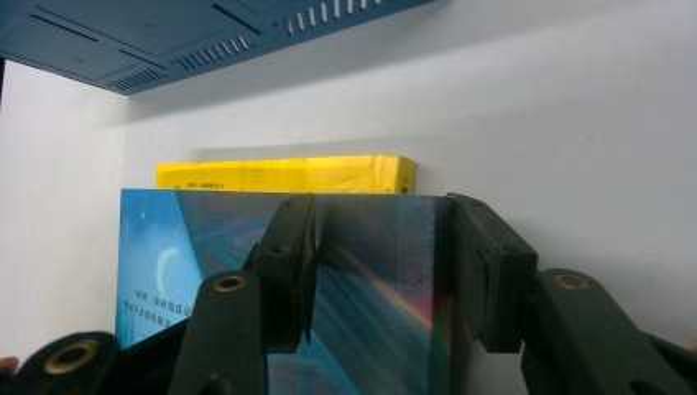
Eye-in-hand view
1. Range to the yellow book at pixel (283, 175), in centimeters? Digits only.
15
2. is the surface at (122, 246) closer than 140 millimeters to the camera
no
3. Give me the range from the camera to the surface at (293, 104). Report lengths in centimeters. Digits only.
17
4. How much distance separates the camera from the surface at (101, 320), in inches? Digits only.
11
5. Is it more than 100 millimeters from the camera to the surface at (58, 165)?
yes
